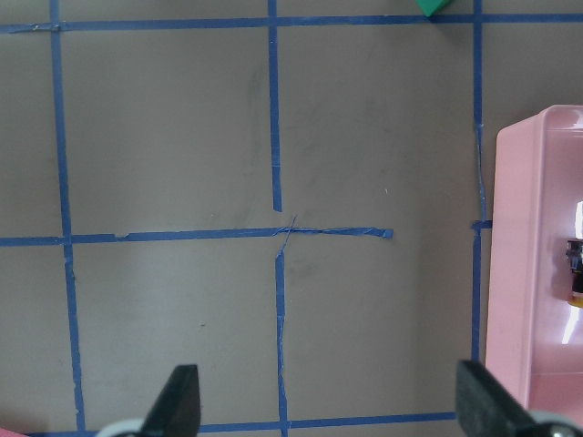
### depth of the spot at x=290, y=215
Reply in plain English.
Looks like 49 centimetres.

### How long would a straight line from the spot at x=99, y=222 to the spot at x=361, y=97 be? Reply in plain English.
Approximately 33 centimetres.

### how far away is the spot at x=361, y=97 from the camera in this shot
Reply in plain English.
The depth is 48 centimetres.

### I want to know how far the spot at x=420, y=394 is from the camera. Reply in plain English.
It's about 52 centimetres away.

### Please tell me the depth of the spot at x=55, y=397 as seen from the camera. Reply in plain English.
50 centimetres.

